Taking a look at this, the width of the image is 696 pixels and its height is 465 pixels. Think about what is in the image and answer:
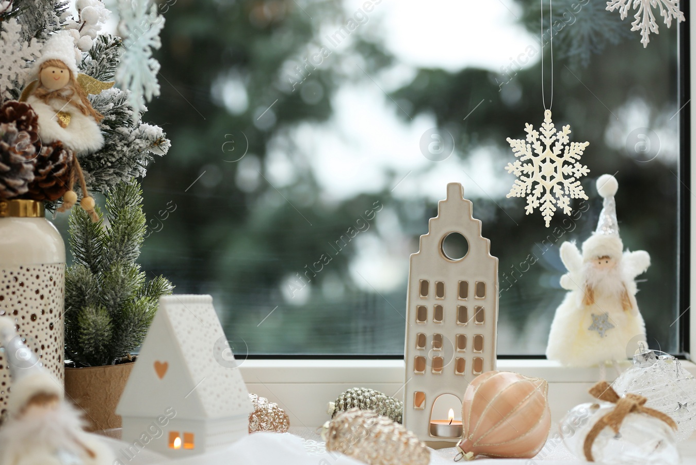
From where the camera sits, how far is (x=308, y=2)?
1.19m

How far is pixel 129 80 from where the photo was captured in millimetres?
763

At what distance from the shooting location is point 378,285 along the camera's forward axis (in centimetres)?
122

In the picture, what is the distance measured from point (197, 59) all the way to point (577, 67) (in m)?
0.73

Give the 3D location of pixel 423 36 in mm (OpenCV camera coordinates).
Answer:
(144, -375, 1223)

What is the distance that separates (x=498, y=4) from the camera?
1.23m

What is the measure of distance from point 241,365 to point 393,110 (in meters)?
0.55

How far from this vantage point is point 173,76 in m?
1.18

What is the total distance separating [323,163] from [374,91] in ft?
0.55

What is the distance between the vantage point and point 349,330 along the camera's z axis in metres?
1.22

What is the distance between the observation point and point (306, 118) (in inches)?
47.2

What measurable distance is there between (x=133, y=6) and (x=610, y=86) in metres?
0.91

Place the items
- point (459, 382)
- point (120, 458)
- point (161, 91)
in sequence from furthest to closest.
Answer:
1. point (161, 91)
2. point (459, 382)
3. point (120, 458)

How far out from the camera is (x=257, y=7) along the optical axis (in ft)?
3.91

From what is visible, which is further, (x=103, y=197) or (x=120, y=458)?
(x=103, y=197)

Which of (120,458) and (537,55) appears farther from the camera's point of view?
(537,55)

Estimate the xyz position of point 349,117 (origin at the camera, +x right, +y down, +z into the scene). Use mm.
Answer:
(3, -218, 1207)

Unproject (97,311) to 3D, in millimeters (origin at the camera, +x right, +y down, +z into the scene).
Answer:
(-366, 116, 911)

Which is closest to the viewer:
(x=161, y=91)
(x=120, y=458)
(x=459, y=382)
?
(x=120, y=458)

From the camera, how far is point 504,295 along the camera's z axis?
1.24 metres

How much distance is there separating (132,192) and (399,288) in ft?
1.72

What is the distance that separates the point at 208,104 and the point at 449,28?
48 cm
